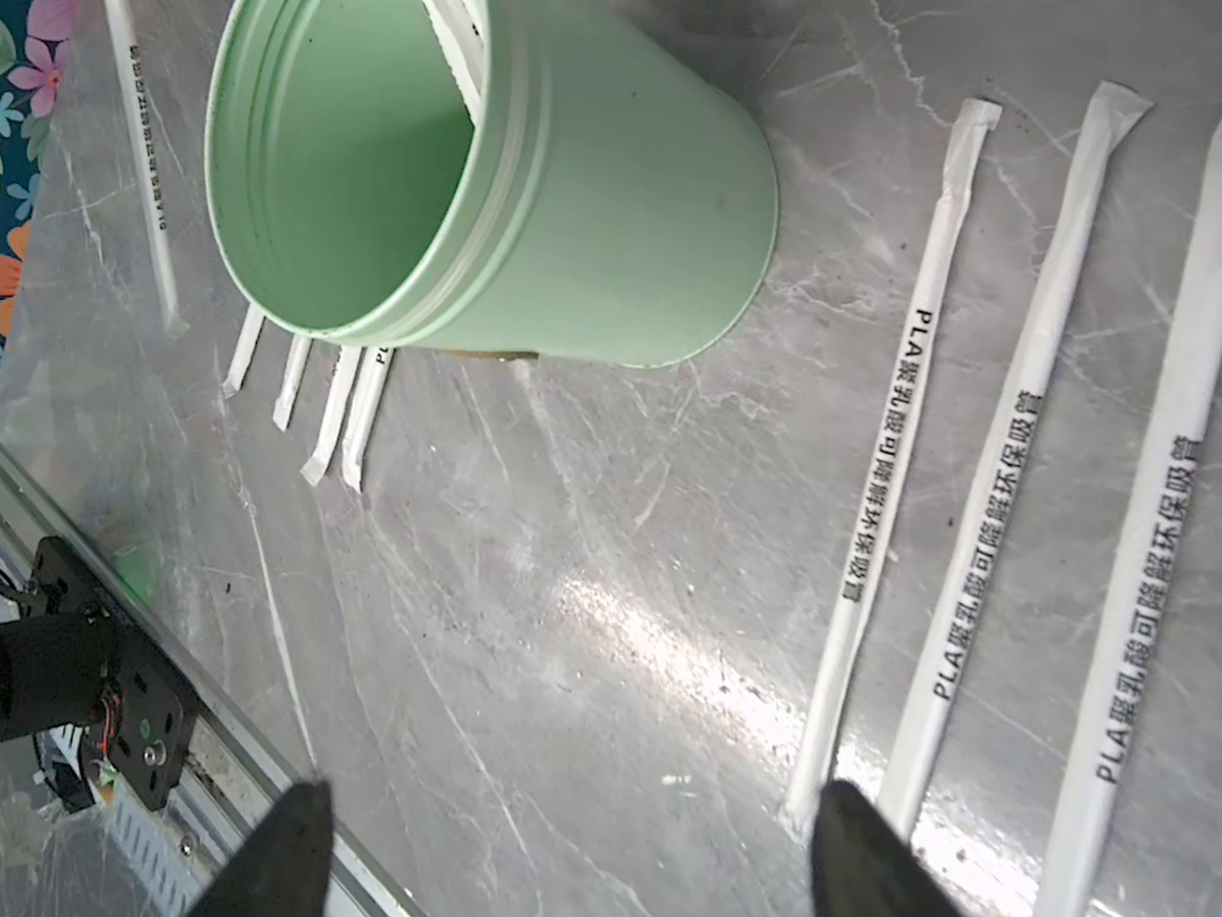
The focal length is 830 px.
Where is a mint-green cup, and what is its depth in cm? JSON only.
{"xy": [567, 227], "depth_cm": 20.1}
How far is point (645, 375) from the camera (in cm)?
32.1
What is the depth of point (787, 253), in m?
0.291
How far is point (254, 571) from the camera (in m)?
0.457
